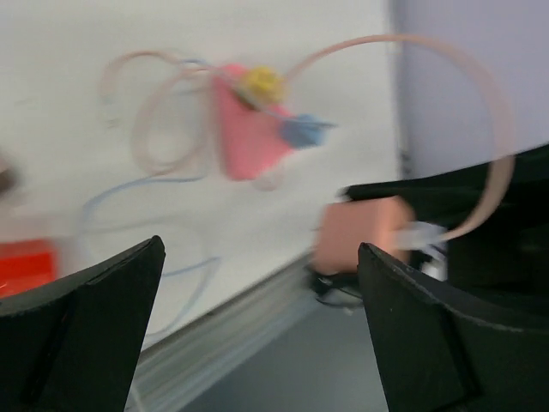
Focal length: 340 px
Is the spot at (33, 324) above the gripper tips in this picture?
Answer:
No.
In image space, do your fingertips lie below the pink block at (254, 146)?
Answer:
Yes.
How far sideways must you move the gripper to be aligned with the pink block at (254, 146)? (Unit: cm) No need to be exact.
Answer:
2 cm to the left to line up with the pink block at (254, 146).
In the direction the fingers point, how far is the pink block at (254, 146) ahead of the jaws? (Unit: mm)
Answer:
It's 234 mm.
